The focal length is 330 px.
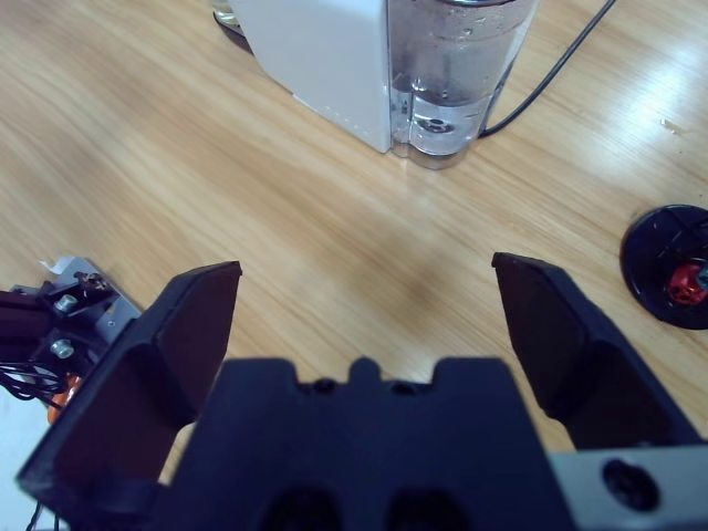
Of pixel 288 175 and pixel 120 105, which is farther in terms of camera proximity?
pixel 120 105

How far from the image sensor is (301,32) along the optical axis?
0.825 ft

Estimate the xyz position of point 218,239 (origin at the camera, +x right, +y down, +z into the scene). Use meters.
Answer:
(-0.146, -0.042, 0.331)

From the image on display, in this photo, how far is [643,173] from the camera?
304 mm

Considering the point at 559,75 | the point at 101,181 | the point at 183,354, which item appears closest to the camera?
the point at 183,354

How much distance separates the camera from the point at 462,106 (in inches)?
9.43

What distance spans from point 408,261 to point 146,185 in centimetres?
29.2

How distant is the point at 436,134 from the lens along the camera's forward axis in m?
0.27

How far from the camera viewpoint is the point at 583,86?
1.072ft

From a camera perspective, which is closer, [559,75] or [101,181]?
[559,75]

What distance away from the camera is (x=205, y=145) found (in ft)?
1.16

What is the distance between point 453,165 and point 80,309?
372 mm

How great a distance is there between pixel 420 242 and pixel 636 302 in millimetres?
193

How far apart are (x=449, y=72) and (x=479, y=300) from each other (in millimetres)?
181

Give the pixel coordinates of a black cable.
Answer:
(552, 72)

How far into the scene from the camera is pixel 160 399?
8.0 cm

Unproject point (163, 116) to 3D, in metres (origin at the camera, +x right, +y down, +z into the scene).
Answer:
(-0.226, -0.185, 0.368)

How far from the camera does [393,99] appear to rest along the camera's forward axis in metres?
0.26
